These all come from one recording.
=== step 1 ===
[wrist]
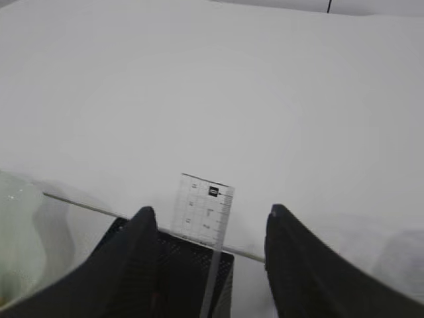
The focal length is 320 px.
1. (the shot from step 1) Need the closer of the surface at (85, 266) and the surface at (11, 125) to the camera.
the surface at (85, 266)
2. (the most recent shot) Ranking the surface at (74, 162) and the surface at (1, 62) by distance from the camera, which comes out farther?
the surface at (1, 62)
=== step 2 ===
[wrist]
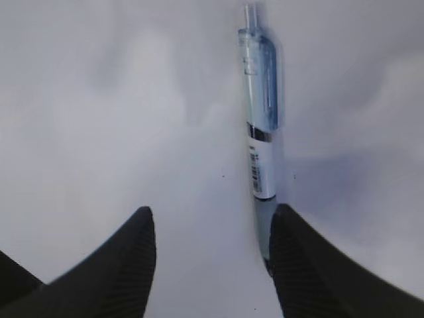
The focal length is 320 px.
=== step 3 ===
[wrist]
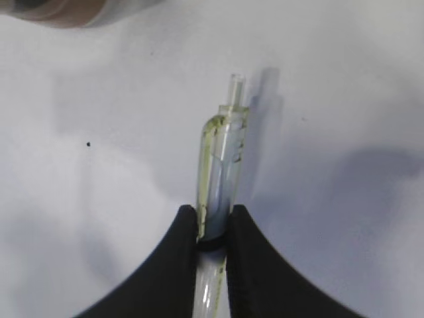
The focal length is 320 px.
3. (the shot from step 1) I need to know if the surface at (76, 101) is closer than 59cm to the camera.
yes
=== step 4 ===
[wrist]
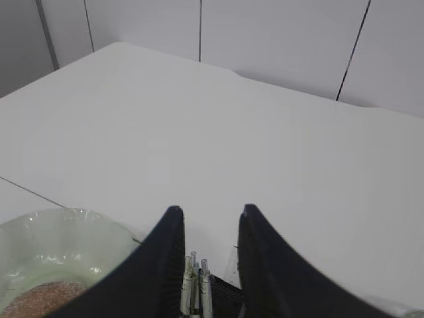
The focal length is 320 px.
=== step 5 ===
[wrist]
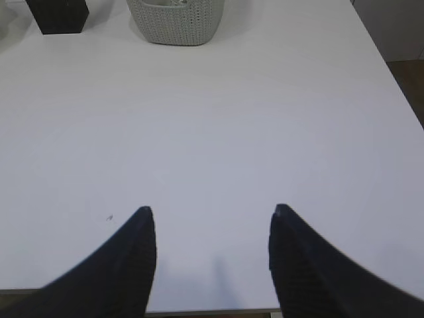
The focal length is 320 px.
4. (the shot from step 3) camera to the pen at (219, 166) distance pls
12.3cm
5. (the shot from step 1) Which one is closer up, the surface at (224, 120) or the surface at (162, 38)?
the surface at (224, 120)
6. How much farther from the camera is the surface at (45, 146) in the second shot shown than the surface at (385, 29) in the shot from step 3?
6.9cm
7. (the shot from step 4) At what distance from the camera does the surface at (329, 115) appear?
75.9cm
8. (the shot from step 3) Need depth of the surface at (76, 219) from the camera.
15.7cm
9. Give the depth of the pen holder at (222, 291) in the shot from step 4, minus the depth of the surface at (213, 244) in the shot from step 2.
12.5cm
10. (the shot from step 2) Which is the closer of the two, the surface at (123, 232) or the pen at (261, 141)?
the surface at (123, 232)
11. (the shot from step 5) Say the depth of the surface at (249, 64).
51.3cm
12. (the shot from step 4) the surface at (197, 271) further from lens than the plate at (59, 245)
no
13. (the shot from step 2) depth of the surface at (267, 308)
20.9cm
